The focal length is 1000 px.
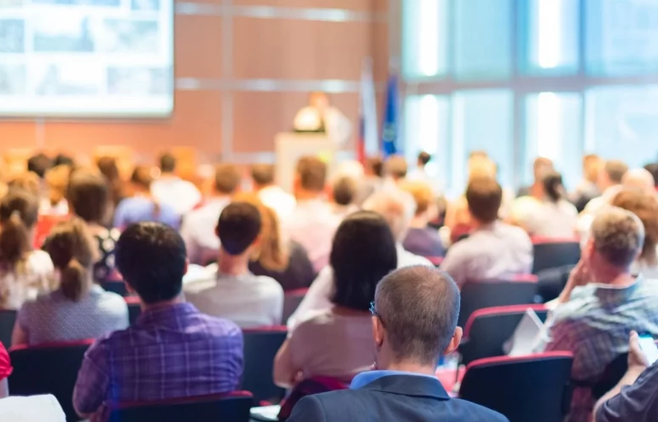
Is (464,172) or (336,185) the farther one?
(464,172)

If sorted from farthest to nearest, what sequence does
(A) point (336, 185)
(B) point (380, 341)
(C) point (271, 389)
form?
(A) point (336, 185) > (C) point (271, 389) > (B) point (380, 341)

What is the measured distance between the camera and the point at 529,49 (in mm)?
12186

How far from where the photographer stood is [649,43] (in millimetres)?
10340

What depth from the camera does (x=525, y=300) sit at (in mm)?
5427

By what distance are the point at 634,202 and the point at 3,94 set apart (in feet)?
29.8

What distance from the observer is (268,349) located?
4.11 meters

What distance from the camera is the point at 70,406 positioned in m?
3.85

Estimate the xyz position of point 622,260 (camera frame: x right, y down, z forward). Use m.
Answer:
(1.07, 0.18, 3.67)

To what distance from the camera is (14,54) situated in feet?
38.4

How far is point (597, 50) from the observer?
11.1 meters

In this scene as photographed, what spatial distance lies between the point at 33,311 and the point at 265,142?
9.66 meters

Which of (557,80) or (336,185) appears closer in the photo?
(336,185)

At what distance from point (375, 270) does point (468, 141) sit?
10028 mm

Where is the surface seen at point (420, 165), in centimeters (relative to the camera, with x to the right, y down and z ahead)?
(93, -46, 1016)

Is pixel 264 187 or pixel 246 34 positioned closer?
pixel 264 187

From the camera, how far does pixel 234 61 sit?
13169mm

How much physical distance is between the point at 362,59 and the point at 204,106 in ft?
8.23

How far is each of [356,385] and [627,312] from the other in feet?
6.15

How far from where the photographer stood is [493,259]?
213 inches

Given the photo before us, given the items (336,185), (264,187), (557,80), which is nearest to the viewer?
(336,185)

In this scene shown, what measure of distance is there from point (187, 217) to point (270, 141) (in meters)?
6.65

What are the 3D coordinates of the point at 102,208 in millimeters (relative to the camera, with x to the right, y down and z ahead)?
(-1229, -12, 5442)
